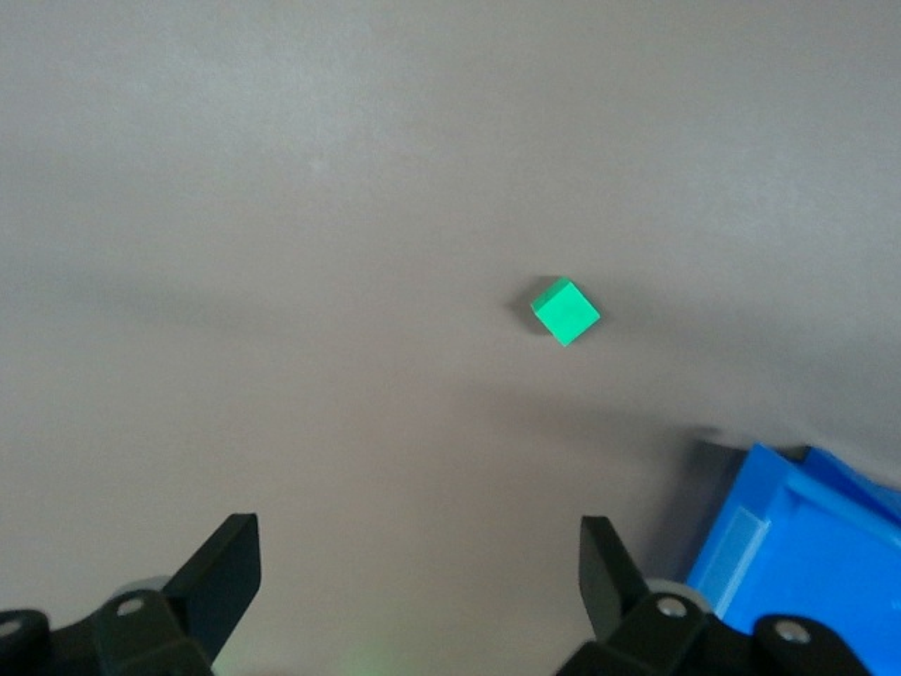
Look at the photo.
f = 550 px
How broad is the green cube? Roughly is fine. Use a full sentence.
To fit around the green cube, the fingers should spread 3 centimetres.

Guess how far the green cube is from the lens. Roughly is fine. Use a full sentence.
The depth at the green cube is 39 centimetres.

